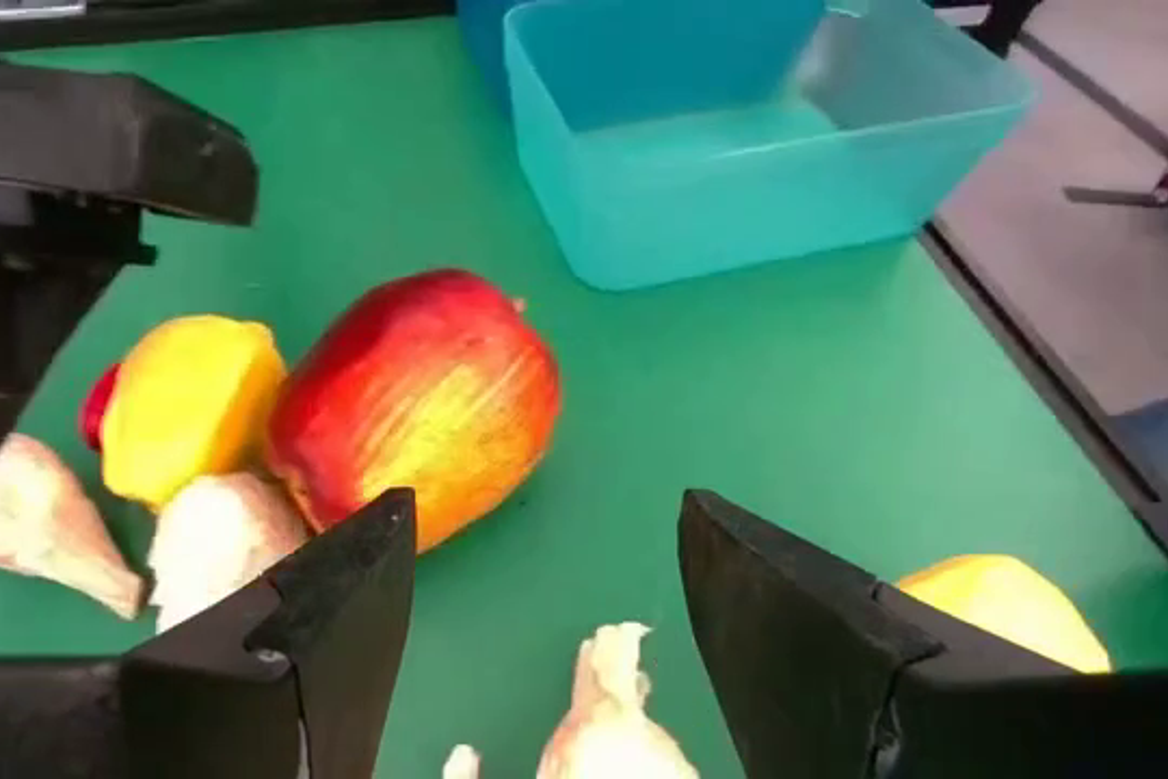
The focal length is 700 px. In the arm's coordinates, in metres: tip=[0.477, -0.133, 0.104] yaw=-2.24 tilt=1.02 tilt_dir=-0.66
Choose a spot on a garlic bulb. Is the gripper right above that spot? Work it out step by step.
Garlic bulb: at (611, 708)
Where the gripper would land: (532, 705)
Error right in the image ≈ 0.018 m
Error up in the image ≈ -0.007 m
Image right, in the arm's axes = (cos(yaw), sin(yaw)) = (cos(-2.24), sin(-2.24)) = (-0.620, -0.784)
Image up, in the arm's axes = (-sin(yaw), cos(yaw)) = (0.784, -0.620)
Move = error right · image right + error up · image up = 0.018 · (-0.620, -0.784) + (-0.007) · (0.784, -0.620) = (-0.017, -0.010) m
Goal = tip + move = (0.477, -0.133) + (-0.017, -0.010) = (0.460, -0.143) m
Distance to move = √((-0.017)² + (-0.010)²) = 0.01972 m
Lined up (within 0.02 m)? 0.01972 < 0.02, so yes
